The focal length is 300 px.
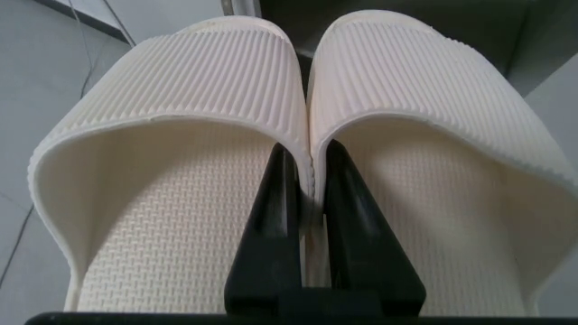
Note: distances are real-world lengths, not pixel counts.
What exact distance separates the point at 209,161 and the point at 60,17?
1805mm

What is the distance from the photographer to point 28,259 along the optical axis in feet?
3.37

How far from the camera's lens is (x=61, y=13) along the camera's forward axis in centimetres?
142.8

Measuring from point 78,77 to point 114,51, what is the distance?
0.19 meters

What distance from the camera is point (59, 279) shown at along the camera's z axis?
99.2 centimetres

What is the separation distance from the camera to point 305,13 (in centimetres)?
46.2

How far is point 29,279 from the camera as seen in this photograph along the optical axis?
3.287 feet

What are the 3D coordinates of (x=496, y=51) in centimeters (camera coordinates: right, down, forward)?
(30.8, -16.1, 43.3)

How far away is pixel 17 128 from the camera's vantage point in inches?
48.21

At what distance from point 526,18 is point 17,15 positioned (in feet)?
6.64

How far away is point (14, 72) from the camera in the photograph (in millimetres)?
1328

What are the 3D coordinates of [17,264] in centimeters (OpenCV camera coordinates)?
(-94.4, 36.2, 102.3)

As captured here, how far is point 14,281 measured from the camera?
39.56 inches

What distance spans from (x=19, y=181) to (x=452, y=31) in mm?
1489

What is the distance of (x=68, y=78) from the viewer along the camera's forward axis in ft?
4.25

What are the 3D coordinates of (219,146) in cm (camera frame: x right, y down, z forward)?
(-3.2, -0.7, 13.8)
